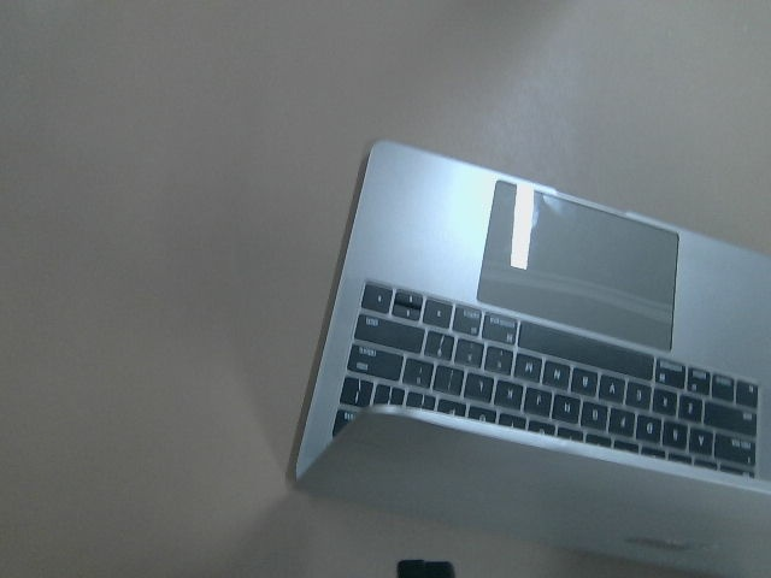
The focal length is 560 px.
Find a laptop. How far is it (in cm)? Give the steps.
Pixel: (545, 364)
Opposite edges: (526, 538), (604, 208)
Size in the image = √((604 - 526)² + (538 - 208)²) = 339 px
Actual size ≈ 22.0 cm
Depth = focal length × actual size / size in the image = 560 × 22.0 / 339 = 36.3 cm
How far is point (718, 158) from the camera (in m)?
0.420
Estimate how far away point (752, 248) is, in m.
0.408
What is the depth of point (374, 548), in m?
0.314
